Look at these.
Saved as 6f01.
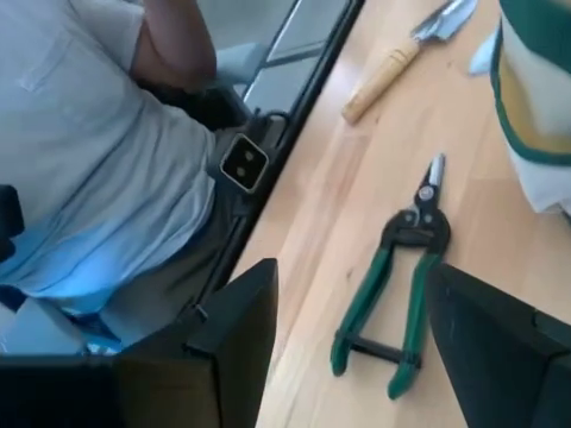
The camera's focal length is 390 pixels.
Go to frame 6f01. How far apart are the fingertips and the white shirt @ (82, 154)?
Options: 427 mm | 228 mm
427 mm
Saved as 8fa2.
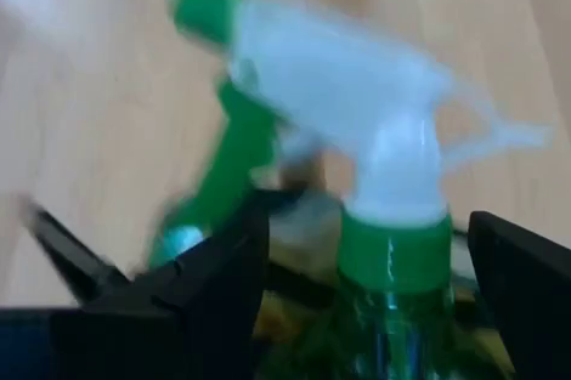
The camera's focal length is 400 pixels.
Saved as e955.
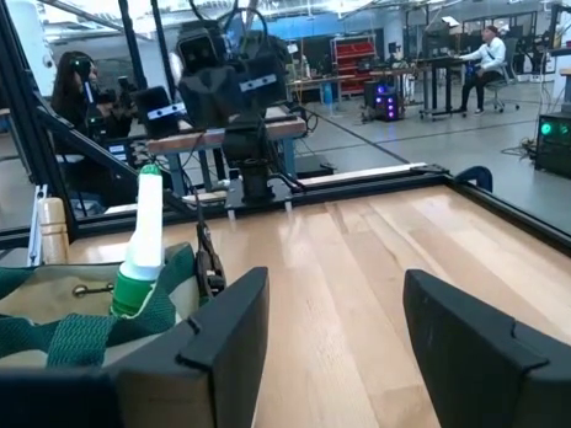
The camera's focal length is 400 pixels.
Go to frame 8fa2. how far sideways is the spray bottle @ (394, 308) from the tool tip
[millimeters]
Right 3 mm.
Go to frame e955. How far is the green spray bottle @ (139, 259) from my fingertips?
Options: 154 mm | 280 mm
154 mm
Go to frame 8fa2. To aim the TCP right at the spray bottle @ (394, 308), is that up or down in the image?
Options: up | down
down
